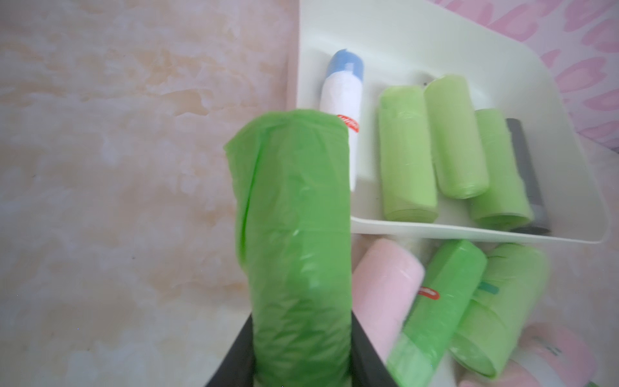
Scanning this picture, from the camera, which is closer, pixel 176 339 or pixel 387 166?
pixel 176 339

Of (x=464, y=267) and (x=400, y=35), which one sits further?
(x=400, y=35)

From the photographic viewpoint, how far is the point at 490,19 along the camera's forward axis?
1.087 feet

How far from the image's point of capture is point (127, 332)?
15.0 centimetres

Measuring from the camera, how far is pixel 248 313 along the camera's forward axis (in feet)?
0.57

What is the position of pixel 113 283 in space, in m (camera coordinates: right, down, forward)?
(-0.136, 0.061, 0.155)

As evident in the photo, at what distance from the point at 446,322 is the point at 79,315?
10.91 inches

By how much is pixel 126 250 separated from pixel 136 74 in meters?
0.15

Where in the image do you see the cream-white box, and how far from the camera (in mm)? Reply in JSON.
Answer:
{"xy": [469, 231], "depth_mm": 185}

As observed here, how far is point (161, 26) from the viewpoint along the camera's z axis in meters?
0.23

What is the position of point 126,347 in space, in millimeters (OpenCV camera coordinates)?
(-120, 99, 148)

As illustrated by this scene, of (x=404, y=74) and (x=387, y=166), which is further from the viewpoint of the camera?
(x=404, y=74)

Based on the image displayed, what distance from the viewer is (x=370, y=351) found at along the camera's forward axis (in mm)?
67

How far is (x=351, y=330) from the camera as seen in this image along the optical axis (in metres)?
0.07

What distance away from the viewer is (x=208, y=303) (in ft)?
0.55

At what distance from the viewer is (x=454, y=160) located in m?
0.25

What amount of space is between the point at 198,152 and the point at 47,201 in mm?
107

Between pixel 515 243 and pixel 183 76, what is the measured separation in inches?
15.27
